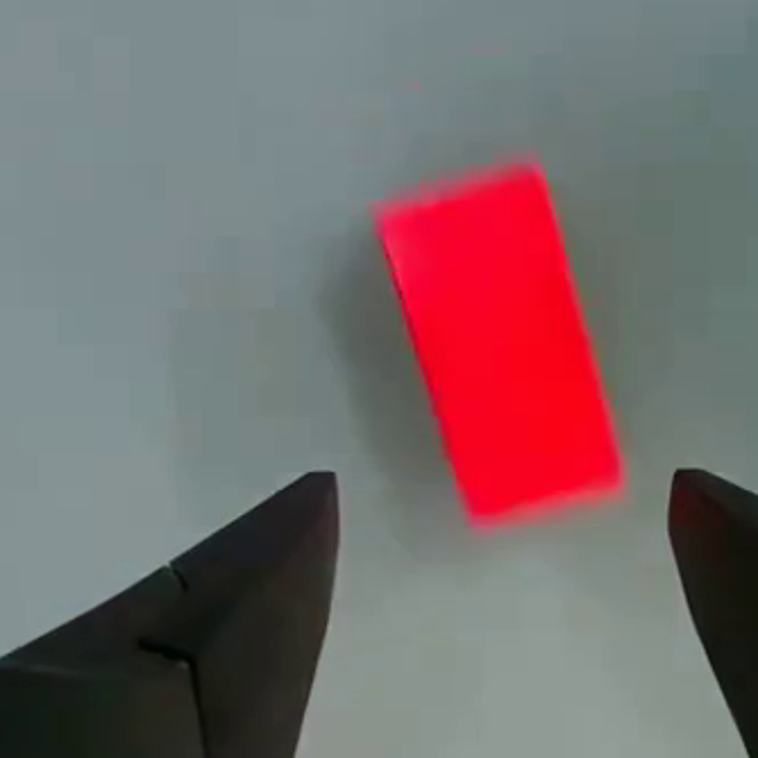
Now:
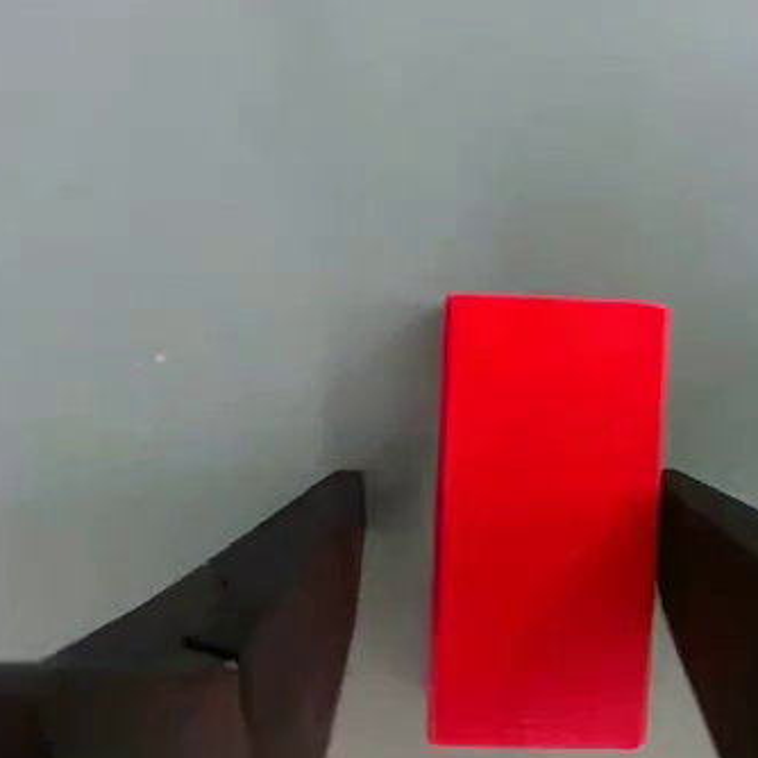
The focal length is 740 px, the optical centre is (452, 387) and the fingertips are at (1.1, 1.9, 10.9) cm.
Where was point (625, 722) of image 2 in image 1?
[615, 471]
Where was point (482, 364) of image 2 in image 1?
[426, 286]
